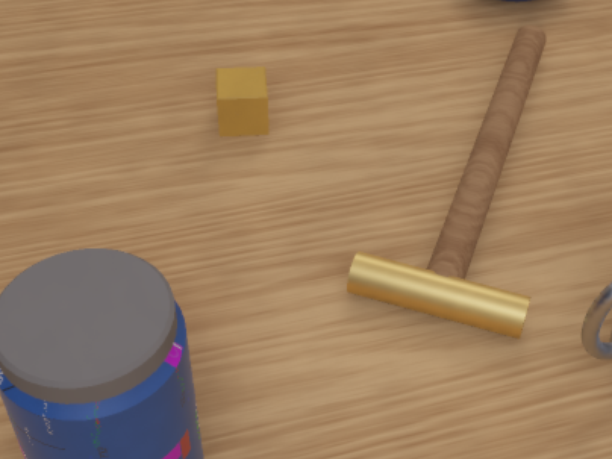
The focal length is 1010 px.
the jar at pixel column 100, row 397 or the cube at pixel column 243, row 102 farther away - the cube
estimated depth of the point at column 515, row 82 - 74.8 centimetres
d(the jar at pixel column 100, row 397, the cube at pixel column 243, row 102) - 34.2 centimetres
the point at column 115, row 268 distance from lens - 45.4 centimetres
